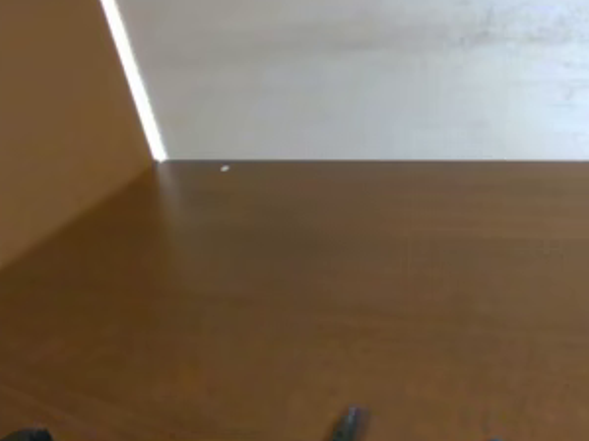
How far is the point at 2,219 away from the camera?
0.626 metres

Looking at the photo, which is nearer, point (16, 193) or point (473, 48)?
point (473, 48)

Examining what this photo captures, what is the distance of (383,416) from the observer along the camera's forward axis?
0.343m

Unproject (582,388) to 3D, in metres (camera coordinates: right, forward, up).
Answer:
(0.155, 0.325, -0.091)

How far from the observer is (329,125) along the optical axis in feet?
2.254

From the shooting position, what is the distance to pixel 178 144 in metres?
0.792

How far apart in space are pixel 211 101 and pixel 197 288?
294mm

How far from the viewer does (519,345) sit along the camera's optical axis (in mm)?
368

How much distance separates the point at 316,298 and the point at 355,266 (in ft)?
0.154

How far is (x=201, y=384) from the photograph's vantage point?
0.403 m

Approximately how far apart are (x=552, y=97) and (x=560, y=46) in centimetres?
4.7

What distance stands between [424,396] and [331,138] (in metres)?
0.394

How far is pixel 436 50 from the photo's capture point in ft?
1.956

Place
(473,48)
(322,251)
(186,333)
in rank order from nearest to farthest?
(186,333)
(322,251)
(473,48)

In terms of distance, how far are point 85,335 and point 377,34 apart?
1.223ft

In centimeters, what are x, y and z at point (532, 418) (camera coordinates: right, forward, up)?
(12.4, 31.5, -10.3)

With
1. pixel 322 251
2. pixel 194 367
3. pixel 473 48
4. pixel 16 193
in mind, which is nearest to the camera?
pixel 194 367

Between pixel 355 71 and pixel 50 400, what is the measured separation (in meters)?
0.405

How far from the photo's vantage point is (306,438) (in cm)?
34.2

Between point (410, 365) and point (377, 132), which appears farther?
point (377, 132)

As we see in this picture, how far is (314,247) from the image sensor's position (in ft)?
1.754

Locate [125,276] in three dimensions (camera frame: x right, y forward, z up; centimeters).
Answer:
(-13.9, 55.7, -4.7)

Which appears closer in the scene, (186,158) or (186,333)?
(186,333)
